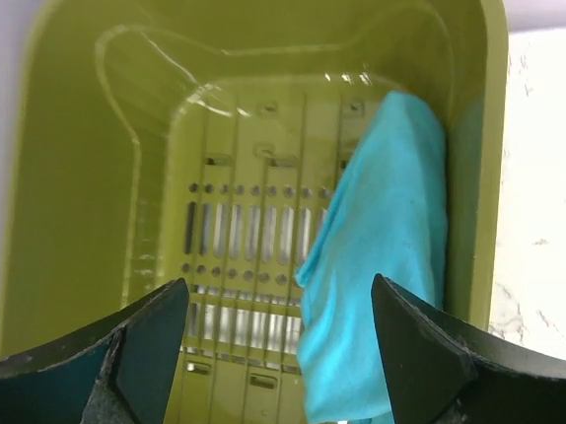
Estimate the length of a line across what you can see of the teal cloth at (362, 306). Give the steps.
True span ≈ 21.4 cm
Edge pixels: (322, 422), (431, 111)
Span in pixels = √((431 − 322)² + (422 − 111)²) = 330 px
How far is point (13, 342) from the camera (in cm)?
24.5
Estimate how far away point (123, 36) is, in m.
0.279
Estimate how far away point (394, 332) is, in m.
0.120
